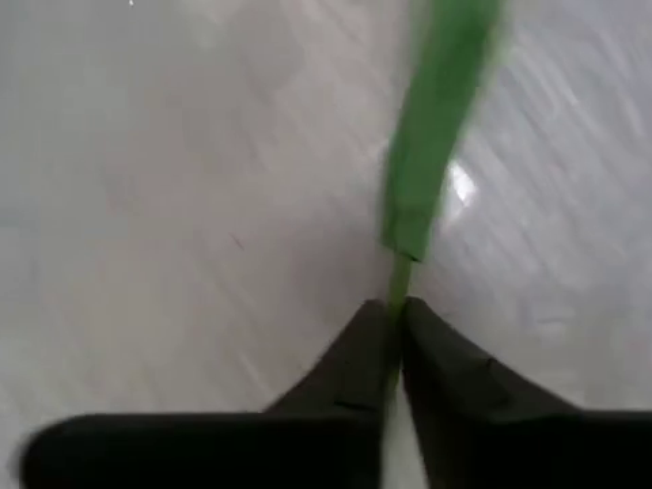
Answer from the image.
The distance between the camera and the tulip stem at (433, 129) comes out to 104 millimetres.
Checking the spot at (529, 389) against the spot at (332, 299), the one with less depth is the spot at (529, 389).
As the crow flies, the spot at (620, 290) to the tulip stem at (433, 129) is 60 millimetres.
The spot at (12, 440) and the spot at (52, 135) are 80 millimetres apart.
